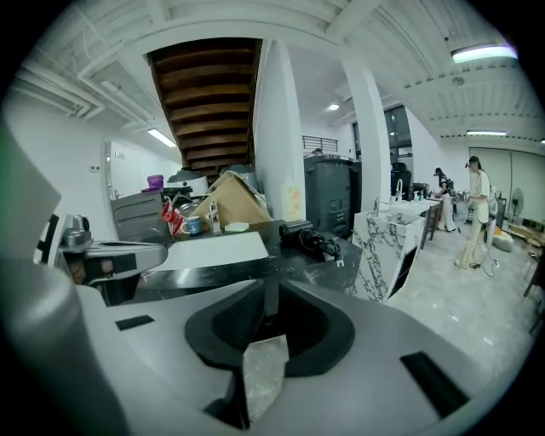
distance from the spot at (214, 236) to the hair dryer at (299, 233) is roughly 43 cm
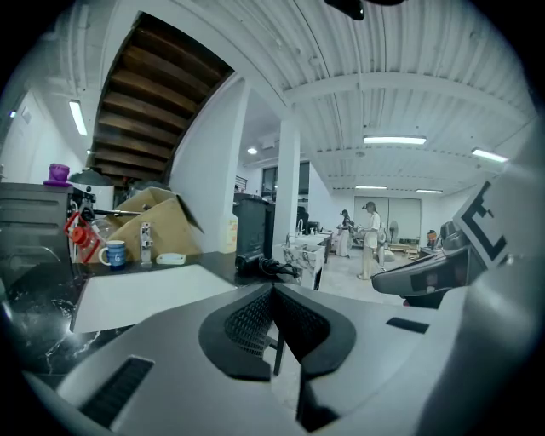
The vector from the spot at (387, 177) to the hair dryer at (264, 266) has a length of 509 cm.
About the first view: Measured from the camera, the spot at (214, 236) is 63 cm away.
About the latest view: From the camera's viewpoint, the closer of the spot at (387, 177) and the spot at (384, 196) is the spot at (387, 177).
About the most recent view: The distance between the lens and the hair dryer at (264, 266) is 47 cm.
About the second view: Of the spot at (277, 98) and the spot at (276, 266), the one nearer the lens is the spot at (276, 266).
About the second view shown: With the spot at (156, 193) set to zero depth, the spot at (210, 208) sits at 45 cm.
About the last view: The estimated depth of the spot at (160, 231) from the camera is 47 cm.
